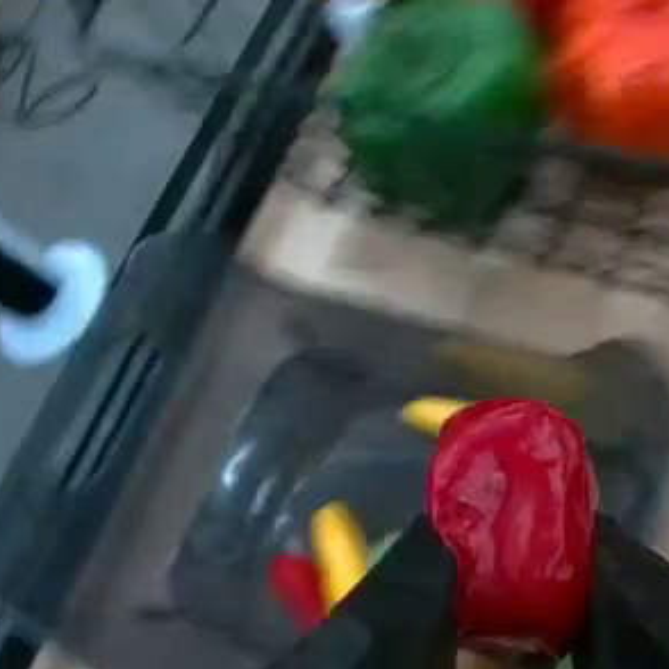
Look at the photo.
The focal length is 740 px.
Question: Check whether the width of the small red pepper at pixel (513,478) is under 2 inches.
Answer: Yes.

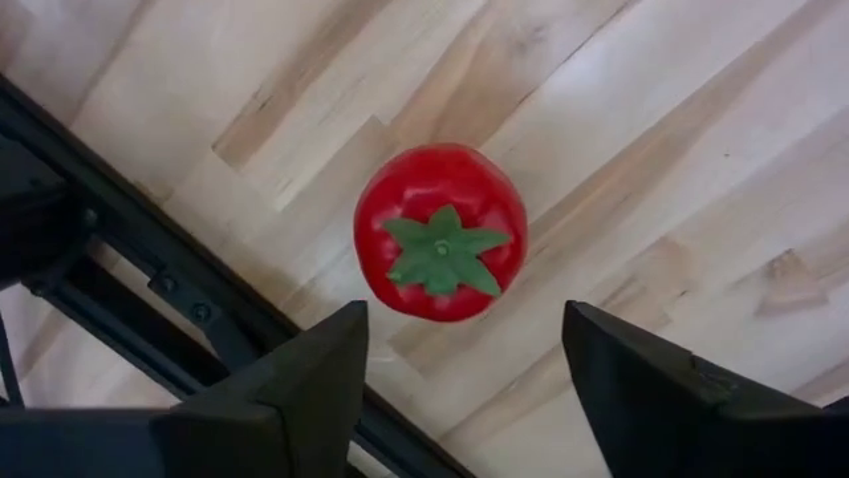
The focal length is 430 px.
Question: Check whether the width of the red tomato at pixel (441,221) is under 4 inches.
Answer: Yes.

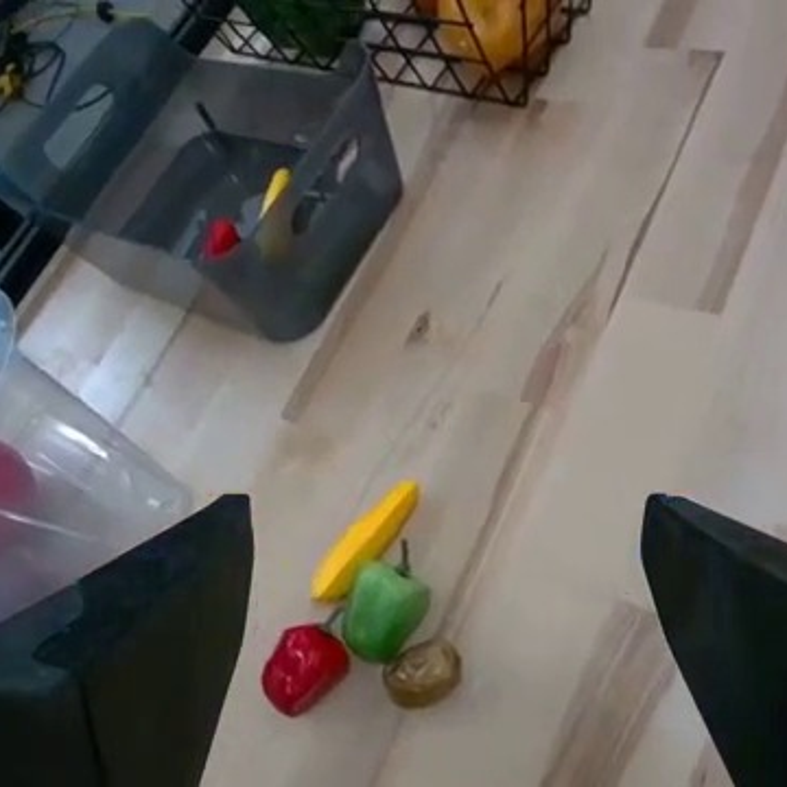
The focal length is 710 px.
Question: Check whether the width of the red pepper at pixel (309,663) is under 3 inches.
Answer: Yes.

